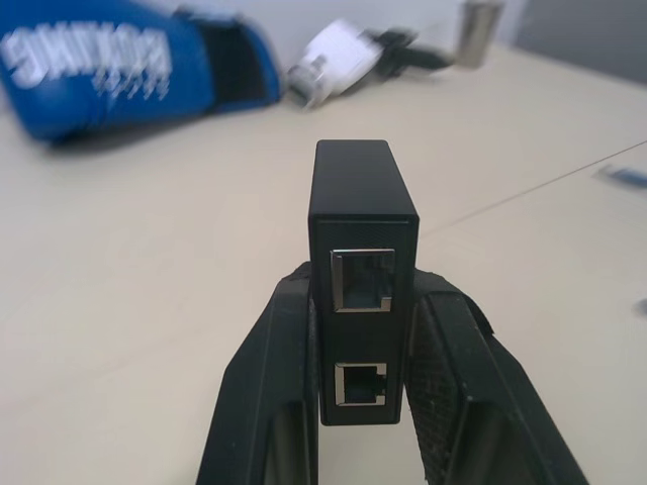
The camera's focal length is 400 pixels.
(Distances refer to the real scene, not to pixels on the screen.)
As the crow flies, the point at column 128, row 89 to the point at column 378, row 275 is 37 cm.
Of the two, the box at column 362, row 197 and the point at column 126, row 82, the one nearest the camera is the box at column 362, row 197.
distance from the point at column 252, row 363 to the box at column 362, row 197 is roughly 4 cm
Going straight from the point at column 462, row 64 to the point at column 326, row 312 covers 63 cm.
